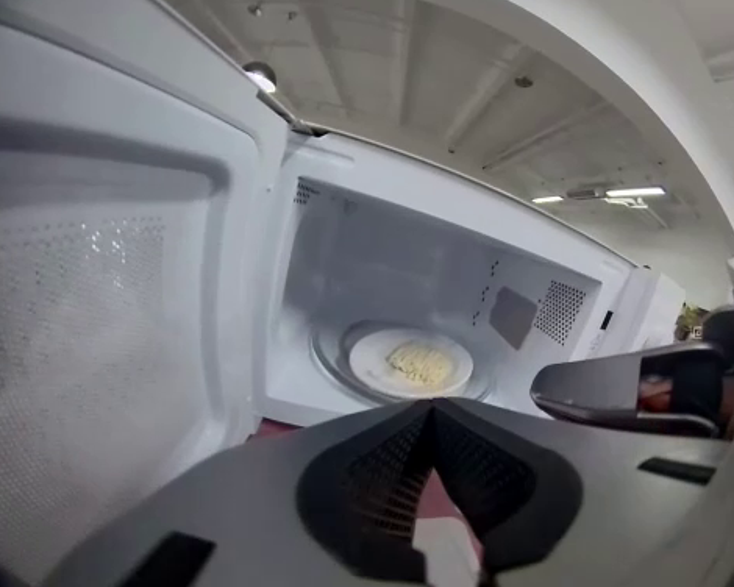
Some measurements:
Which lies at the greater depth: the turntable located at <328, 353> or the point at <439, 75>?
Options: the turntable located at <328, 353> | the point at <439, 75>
the point at <439, 75>
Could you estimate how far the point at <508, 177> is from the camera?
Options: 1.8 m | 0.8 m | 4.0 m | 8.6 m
4.0 m
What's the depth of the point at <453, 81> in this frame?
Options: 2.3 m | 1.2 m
2.3 m
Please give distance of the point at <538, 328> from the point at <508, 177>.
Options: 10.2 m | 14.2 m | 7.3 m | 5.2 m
5.2 m
